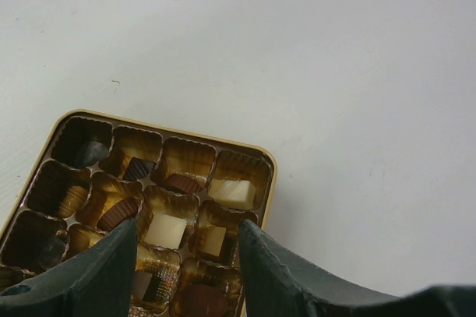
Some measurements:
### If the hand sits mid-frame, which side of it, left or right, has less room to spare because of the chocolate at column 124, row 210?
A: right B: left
B

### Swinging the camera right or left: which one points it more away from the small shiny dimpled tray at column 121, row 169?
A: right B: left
A

